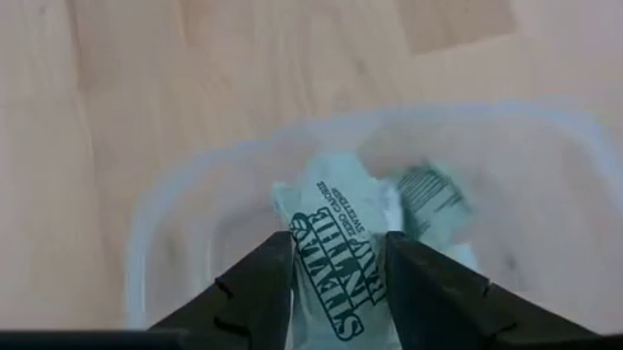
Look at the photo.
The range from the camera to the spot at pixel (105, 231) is sixteen centimetres.
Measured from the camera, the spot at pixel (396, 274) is nine centimetres away.
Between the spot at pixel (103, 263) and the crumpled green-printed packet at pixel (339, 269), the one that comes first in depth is the crumpled green-printed packet at pixel (339, 269).
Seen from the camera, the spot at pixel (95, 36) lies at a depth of eighteen centimetres.
